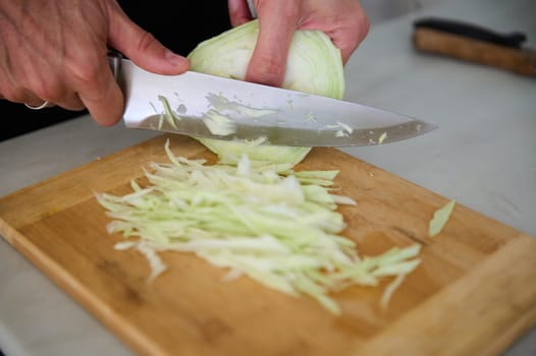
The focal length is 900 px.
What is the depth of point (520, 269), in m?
0.489
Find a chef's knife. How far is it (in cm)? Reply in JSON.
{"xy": [253, 111], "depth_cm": 57.6}
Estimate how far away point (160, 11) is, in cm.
73.1
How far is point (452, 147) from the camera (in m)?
0.639
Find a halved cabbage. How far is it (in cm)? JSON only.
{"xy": [300, 76], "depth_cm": 59.5}
